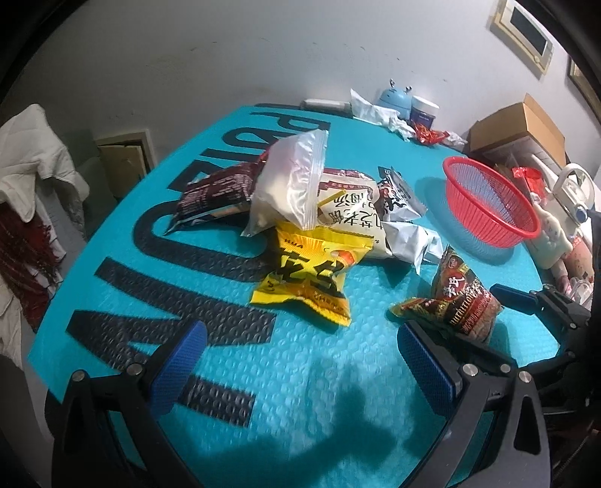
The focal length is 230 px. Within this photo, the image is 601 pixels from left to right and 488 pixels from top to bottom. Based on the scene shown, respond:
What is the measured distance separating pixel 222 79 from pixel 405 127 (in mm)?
509

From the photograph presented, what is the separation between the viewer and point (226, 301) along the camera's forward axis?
0.544 ft

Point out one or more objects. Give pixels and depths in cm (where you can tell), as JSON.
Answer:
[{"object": "teal mat", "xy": [301, 413], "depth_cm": 12.0}, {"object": "blue gadget", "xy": [394, 100], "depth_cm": 42.1}, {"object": "jar", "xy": [425, 109], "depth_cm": 42.2}, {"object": "yellow packet", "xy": [308, 278], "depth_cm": 15.0}, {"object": "cream packet", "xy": [349, 214], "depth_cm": 17.3}, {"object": "cardboard box", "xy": [518, 128]}]

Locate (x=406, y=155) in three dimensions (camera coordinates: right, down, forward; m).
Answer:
(0.202, -0.186, 0.373)

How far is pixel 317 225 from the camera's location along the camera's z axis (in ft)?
0.58

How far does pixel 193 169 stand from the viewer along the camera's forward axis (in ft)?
0.89

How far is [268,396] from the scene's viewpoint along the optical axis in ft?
0.41

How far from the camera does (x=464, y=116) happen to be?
43.8 cm

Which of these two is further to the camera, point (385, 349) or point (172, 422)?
point (385, 349)

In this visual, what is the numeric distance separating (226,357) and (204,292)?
54 mm

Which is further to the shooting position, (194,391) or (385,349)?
(385,349)

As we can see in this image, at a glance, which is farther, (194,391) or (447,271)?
(447,271)

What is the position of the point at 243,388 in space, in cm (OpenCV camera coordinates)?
(-3.6, 8.6, 12.7)

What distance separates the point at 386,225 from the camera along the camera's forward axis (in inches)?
7.37

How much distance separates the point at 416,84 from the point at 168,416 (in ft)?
2.44

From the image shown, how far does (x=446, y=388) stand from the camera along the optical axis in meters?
0.06

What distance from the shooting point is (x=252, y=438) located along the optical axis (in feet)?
0.35

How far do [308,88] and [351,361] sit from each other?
621 millimetres
